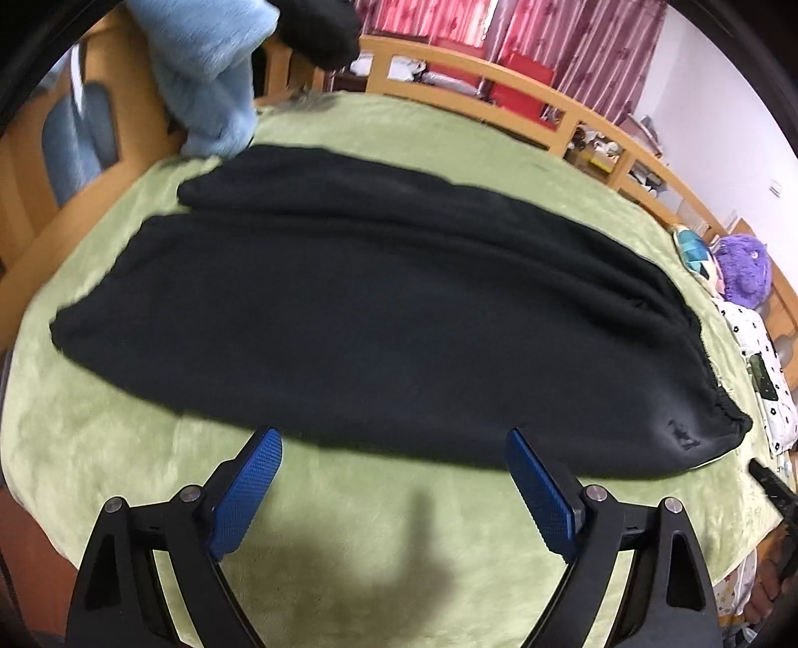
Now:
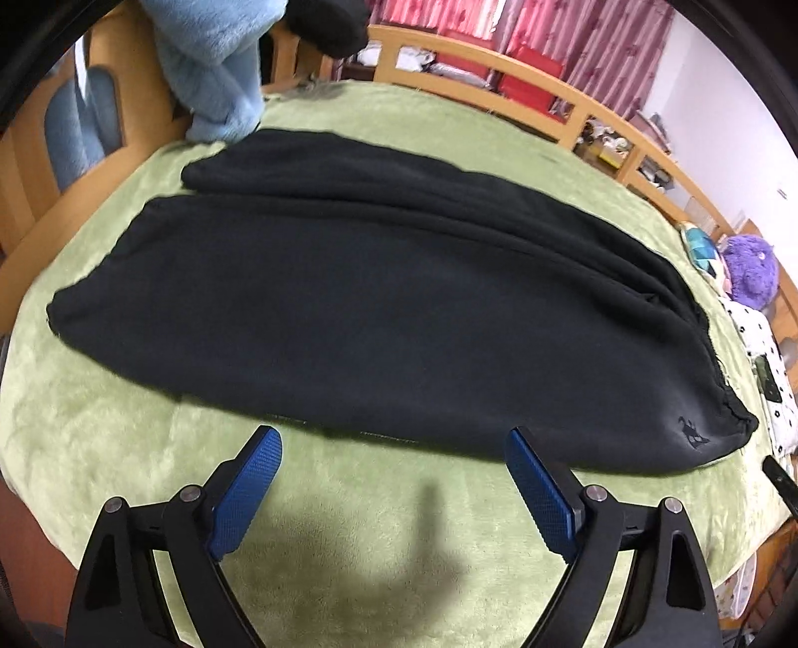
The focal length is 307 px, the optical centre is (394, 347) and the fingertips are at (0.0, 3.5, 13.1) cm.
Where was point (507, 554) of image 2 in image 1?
[496, 557]
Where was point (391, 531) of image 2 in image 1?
[383, 536]
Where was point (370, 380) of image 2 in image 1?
[363, 393]
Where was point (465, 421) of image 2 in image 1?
[453, 432]
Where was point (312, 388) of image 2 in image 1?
[307, 402]
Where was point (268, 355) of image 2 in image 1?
[265, 371]
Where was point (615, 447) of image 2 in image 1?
[604, 453]
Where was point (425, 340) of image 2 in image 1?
[416, 353]
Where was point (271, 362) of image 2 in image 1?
[268, 377]
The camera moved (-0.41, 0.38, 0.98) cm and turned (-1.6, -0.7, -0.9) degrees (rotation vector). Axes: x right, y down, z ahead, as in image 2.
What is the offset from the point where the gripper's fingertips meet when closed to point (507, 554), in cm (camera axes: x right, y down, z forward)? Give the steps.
Match in image 1: (496, 557)
Lens distortion: too large to triangulate
Depth ≈ 14.9 cm
Right of the camera ≈ 7.0 cm
Down from the camera ≈ 12.8 cm
From the fingertips = (right, down, depth) − fingertips = (7.0, 12.8, 14.9) − (0.0, 3.5, 13.1) = (7.0, 9.3, 1.8) cm
Between the fingers? no
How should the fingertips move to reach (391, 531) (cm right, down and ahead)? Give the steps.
Match in image 1: (383, 536)
Lens distortion: too large to triangulate
Depth ≈ 14.7 cm
Right of the camera ≈ -0.2 cm
Down from the camera ≈ 10.1 cm
From the fingertips = (right, down, depth) − fingertips = (-0.2, 10.1, 14.7) − (0.0, 3.5, 13.1) = (-0.2, 6.6, 1.6) cm
Between the fingers? no
